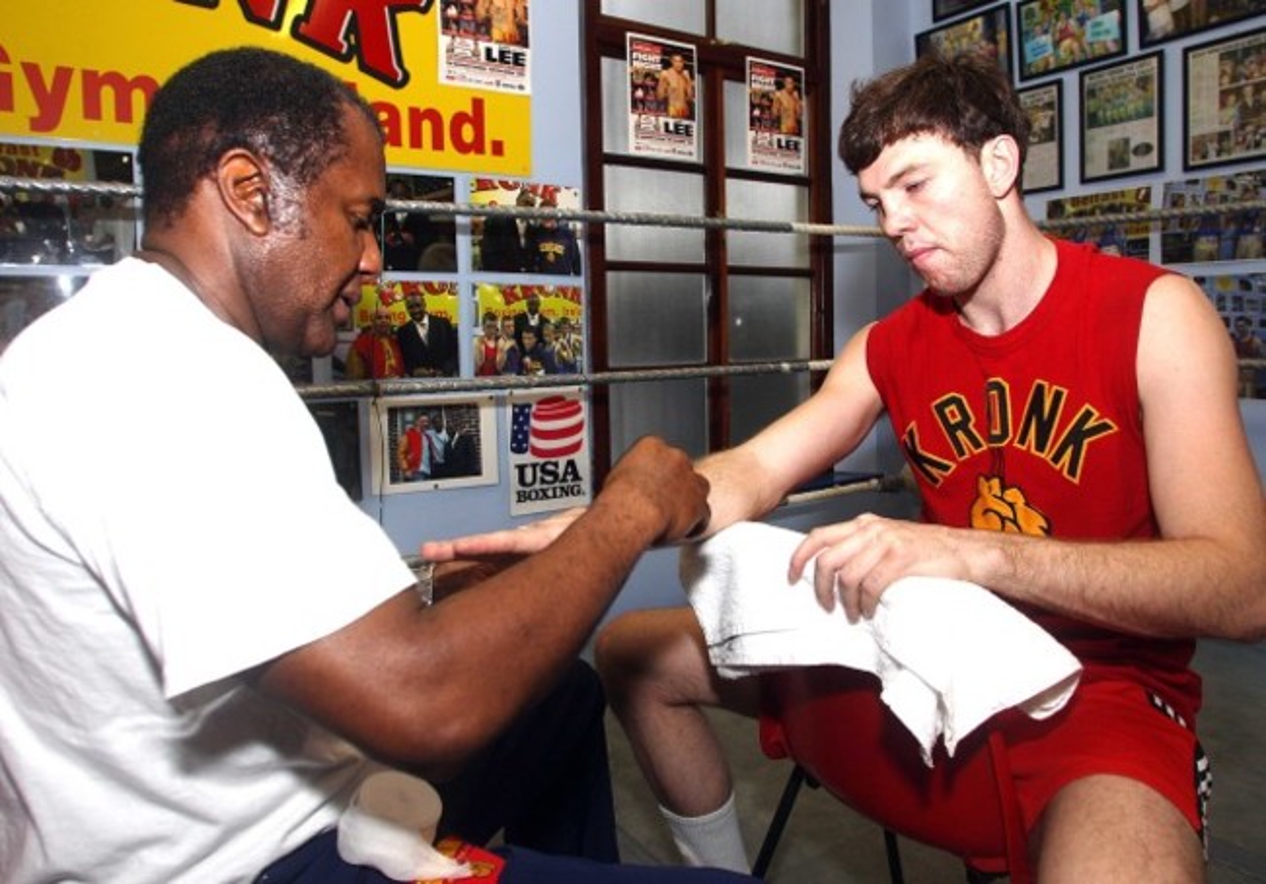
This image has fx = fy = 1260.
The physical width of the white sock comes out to 0.10 meters.
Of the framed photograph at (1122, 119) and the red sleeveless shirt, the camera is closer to the red sleeveless shirt.
